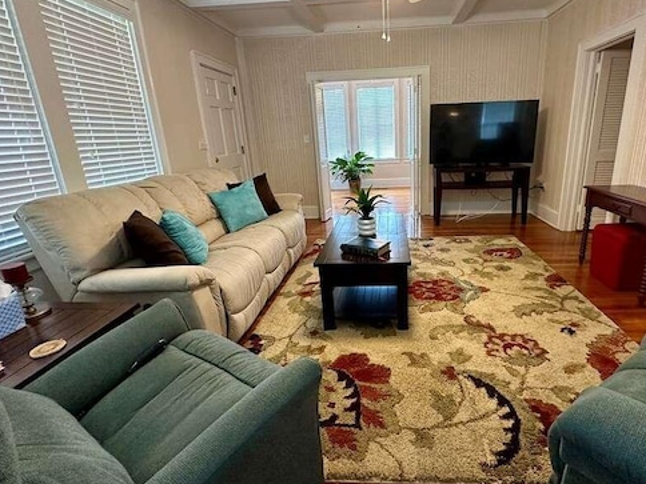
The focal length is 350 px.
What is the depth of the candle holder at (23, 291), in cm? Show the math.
Opposite edges: (9, 264), (42, 317)
True size ≈ 26.8 cm
Size in pixels = √((42 - 9)² + (317 - 264)²) = 62 px
Distance from the camera = focal length · true size / size in pixels = 350 · 26.8 / 62 = 151.3 cm
